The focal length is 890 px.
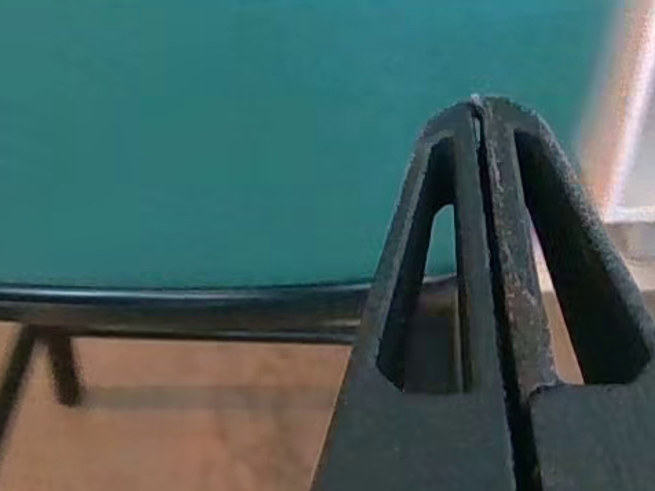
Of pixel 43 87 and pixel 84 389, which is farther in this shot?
pixel 84 389

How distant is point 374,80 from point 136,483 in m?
0.756

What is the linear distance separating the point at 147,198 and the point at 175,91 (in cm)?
4.6

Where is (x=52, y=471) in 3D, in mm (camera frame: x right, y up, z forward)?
(-272, -225, 946)

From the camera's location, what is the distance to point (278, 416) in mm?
992

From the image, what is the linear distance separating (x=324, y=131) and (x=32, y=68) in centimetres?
8.8

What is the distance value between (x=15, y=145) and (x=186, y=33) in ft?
0.236

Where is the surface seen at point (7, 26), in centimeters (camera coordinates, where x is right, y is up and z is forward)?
(-9.0, 6.2, 25.4)

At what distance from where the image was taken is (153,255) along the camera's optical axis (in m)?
0.318

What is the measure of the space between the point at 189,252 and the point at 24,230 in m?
0.056

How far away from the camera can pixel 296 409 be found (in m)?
0.997

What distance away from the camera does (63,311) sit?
33.5 cm

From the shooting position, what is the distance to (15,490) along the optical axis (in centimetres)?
93.1

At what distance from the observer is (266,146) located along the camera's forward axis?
284mm

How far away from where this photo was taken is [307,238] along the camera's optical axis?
31.1 centimetres

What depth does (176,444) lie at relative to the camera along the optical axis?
968mm

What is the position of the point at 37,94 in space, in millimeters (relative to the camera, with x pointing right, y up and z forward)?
(-86, 46, 272)

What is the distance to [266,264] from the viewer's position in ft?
1.050
